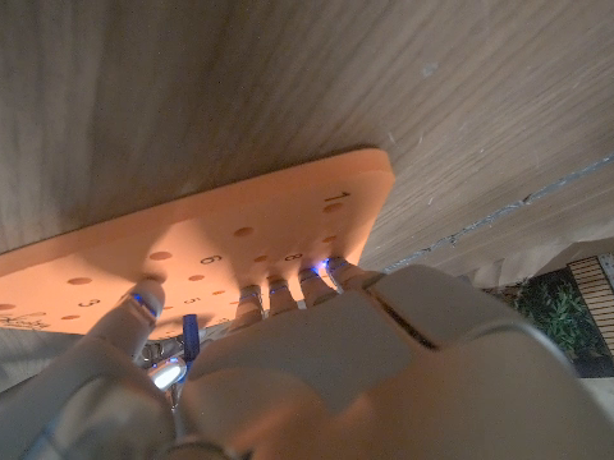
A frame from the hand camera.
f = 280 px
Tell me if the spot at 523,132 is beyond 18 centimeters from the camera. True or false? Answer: false
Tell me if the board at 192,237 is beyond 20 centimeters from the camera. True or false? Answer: false
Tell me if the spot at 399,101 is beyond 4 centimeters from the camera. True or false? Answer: true
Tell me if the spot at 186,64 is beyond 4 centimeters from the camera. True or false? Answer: true
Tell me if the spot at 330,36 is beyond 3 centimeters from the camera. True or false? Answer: true
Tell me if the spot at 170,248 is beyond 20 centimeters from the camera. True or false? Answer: false
